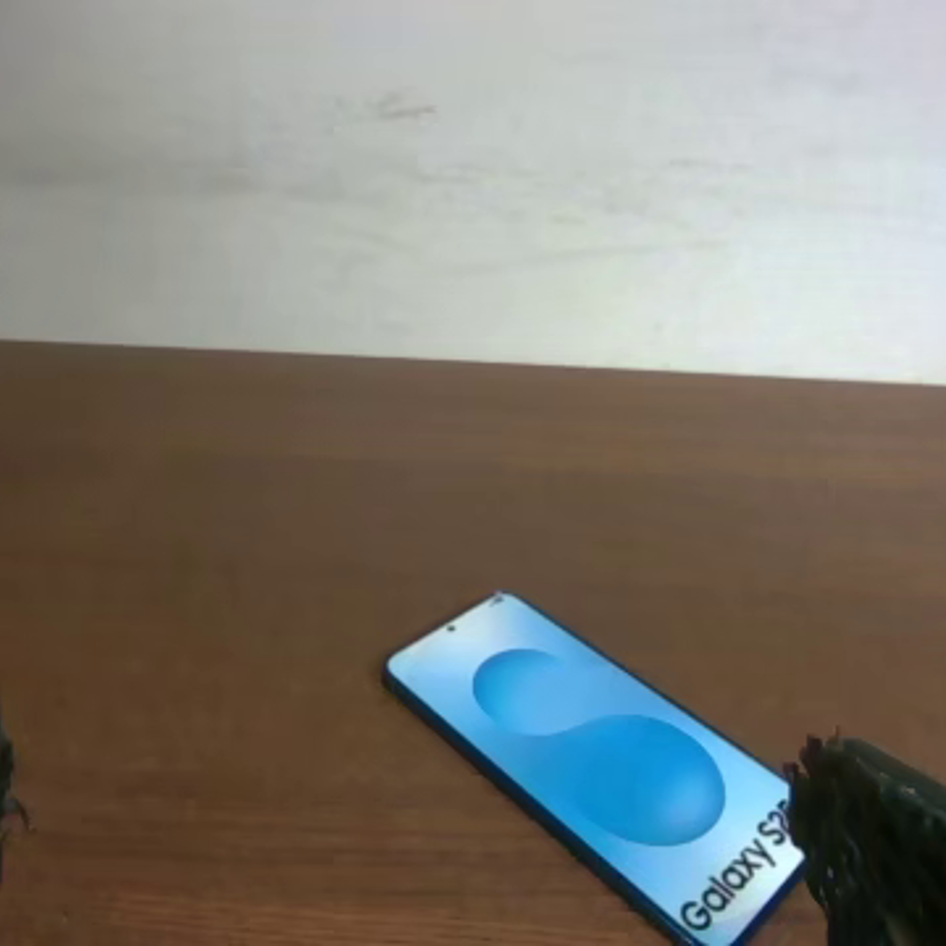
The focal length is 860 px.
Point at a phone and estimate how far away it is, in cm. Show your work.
Location: (637, 784)
Endpoints: (454, 620), (774, 901)
Size in the image = sqrt((774 - 454)^2 + (901 - 620)^2) = 426 px
Actual size ≈ 15.6 cm
Depth = focal length * actual size / size in the image = 860 * 15.6 / 426 = 31.5 cm
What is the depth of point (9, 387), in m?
0.563
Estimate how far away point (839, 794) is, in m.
0.092
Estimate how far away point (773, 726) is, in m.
0.330
